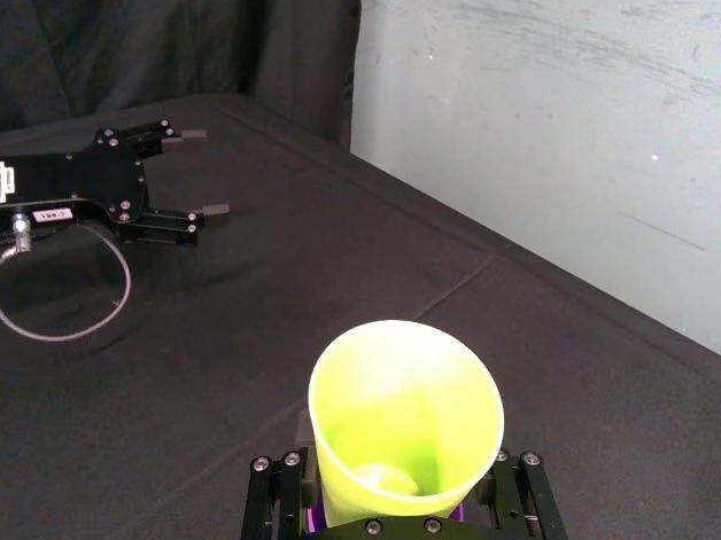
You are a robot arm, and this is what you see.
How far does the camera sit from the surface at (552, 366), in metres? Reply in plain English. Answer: Seen from the camera, the surface at (552, 366) lies at a depth of 0.367 m.
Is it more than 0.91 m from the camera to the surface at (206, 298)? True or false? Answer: False.
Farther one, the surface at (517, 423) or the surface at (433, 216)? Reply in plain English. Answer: Out of the surface at (517, 423) and the surface at (433, 216), the one further from the camera is the surface at (433, 216).
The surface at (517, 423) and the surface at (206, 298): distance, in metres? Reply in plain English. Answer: A string stretched from the surface at (517, 423) to the surface at (206, 298) would measure 0.276 m.
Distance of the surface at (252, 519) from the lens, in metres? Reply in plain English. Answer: From the viewpoint of this photo, the surface at (252, 519) is 0.134 m away.
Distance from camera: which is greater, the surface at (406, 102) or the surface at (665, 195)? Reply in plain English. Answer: Of the surface at (406, 102) and the surface at (665, 195), the one farther from the camera is the surface at (406, 102).
